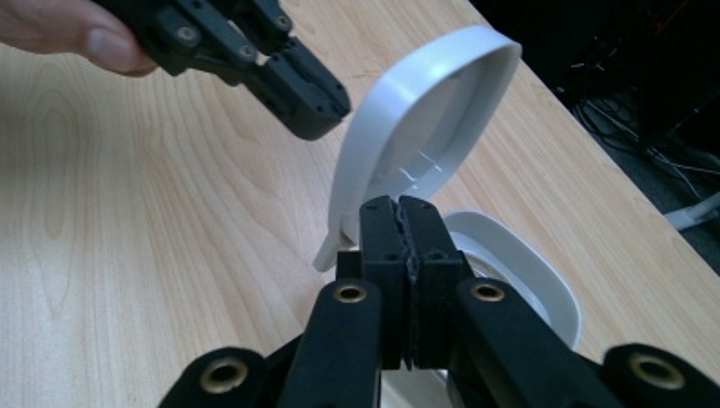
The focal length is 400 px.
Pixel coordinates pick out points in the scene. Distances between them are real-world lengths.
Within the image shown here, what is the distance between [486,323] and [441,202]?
260 millimetres

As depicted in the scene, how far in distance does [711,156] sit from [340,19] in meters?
1.949

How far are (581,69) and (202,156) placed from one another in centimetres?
169.2

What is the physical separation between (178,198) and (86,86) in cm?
12.4

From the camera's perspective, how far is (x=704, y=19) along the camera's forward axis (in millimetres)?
1421

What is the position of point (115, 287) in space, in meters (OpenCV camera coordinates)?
(-0.138, 0.047, 0.221)

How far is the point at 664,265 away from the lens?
0.340 meters

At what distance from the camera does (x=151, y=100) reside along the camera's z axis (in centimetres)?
30.1

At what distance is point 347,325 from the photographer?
62mm

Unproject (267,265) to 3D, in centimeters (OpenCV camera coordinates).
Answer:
(-5.9, 3.9, 25.1)

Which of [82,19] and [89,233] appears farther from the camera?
[89,233]

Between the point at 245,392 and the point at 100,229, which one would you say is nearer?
the point at 245,392

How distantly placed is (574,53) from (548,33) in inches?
4.99

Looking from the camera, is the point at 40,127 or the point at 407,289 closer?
the point at 407,289

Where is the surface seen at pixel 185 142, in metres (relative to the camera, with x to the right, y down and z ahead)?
(-0.127, -0.045, 0.287)

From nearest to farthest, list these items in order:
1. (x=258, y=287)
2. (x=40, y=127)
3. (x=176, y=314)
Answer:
(x=176, y=314), (x=258, y=287), (x=40, y=127)

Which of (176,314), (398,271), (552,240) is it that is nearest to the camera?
(398,271)

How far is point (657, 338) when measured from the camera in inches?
11.57

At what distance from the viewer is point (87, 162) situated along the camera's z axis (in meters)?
0.260

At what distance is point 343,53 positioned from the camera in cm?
39.1

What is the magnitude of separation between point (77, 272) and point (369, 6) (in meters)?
0.394

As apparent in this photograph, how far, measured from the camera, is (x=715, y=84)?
133.6cm

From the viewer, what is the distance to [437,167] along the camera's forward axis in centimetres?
20.9
